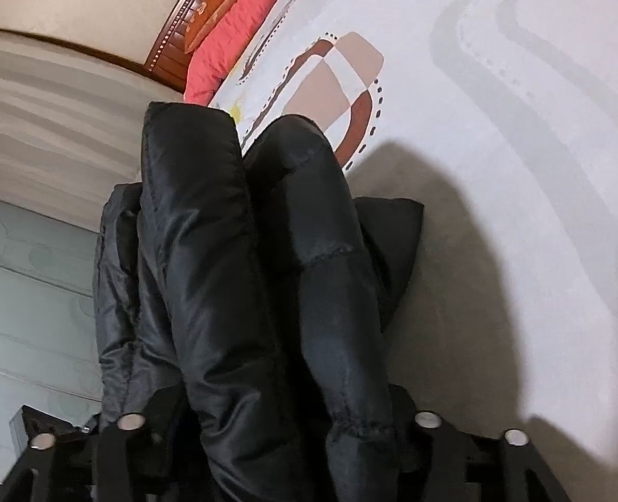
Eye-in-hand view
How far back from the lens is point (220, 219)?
About 8.8 centimetres.
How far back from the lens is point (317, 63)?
About 30.1 centimetres.
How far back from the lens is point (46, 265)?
About 180.1 centimetres.
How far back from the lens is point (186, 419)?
About 7.6 centimetres.
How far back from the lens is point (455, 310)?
About 10.7 centimetres.
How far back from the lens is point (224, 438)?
About 6.8 centimetres.
